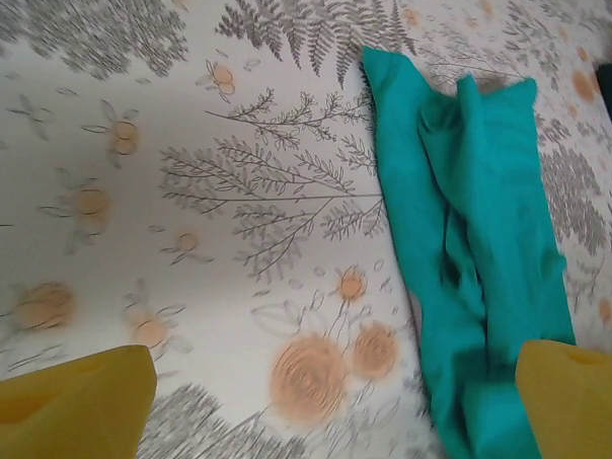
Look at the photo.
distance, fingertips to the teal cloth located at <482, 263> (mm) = 169
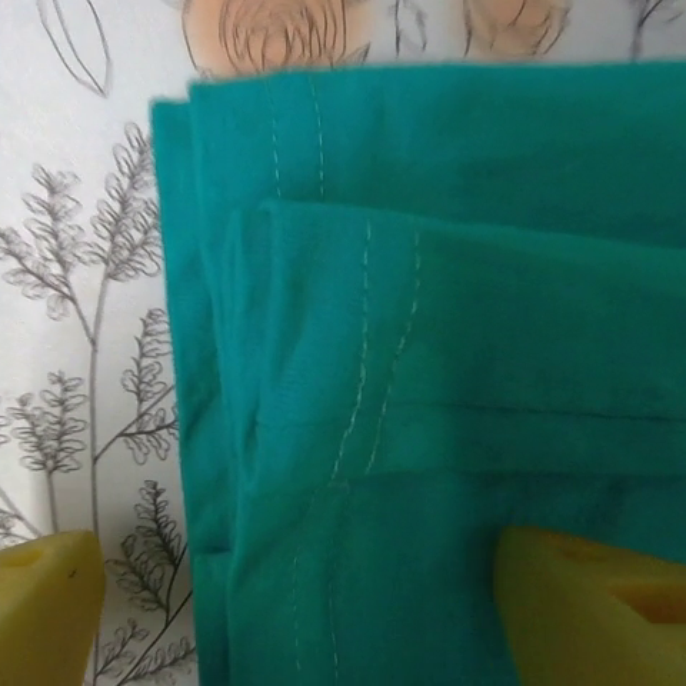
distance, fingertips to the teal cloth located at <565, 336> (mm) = 55
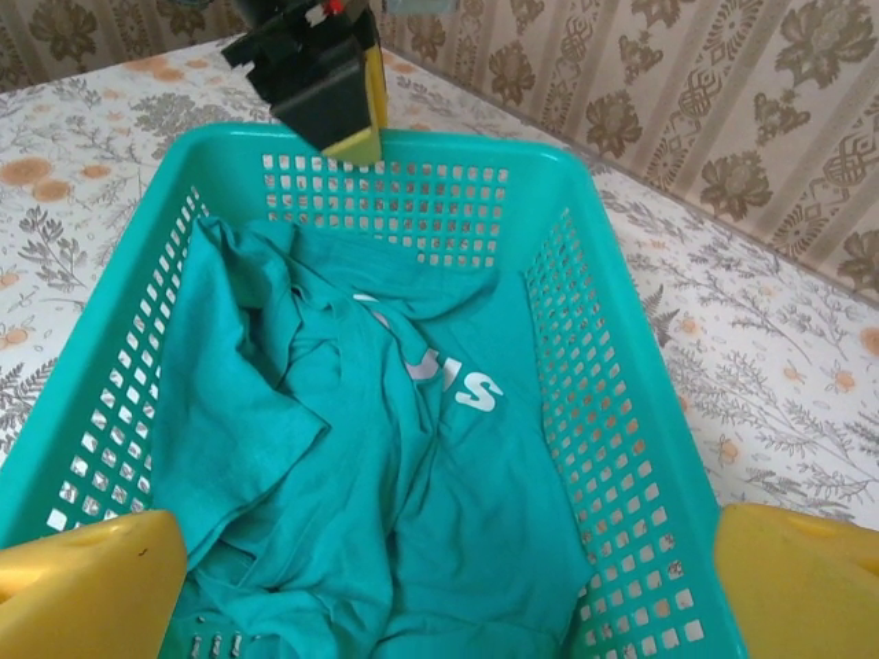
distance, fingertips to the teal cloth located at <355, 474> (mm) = 202
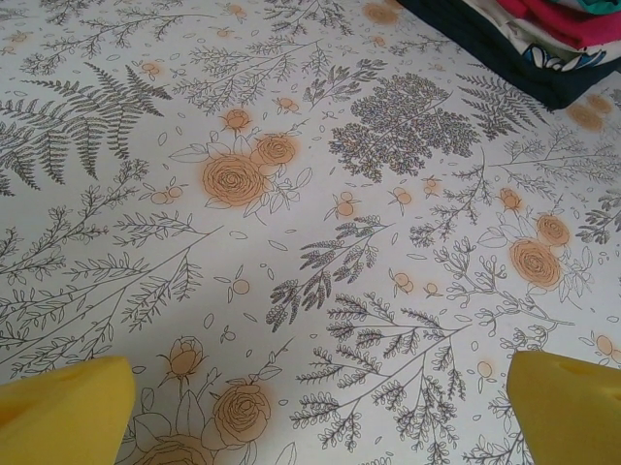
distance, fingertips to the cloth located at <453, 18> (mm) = 437
